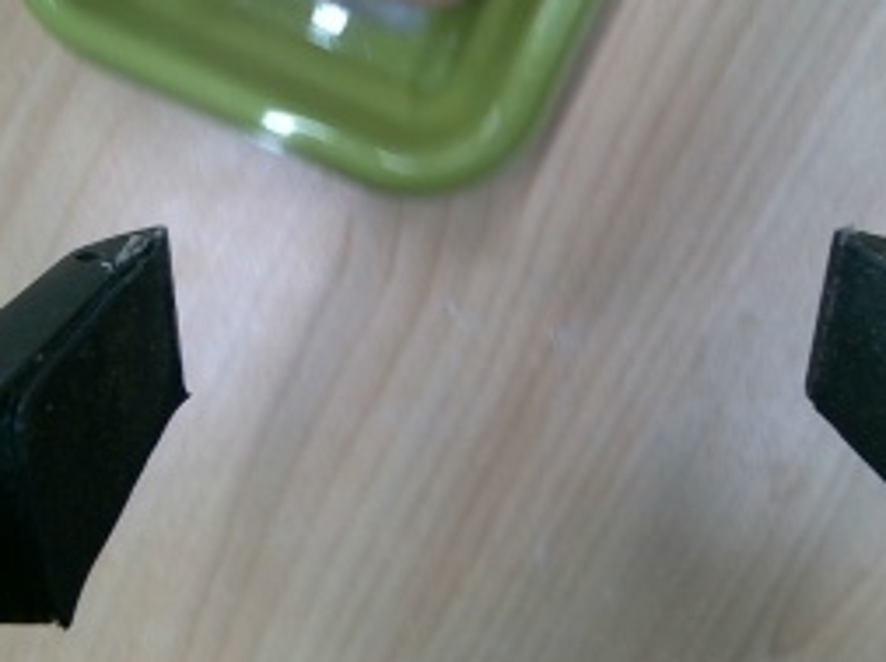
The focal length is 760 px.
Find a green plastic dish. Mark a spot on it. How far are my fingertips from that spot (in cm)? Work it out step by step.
Where the fingertips would meet: pixel (484, 269), depth ≈ 11.2 cm
Green plastic dish: pixel (397, 89), depth ≈ 14.0 cm
Forward = object depth - fingertip depth = 14.0 - 11.2 = 2.8 cm
Right of the fingertips ≈ -1.4 cm
Down from the fingertips ≈ -3.3 cm
Total distance = √(forward² + right² + down²) = √(2.8² + (-1.4)² + (-3.3)²) = 4.5 cm
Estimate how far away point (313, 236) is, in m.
0.16
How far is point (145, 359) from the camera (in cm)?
8.6
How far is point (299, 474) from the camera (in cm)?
17.4
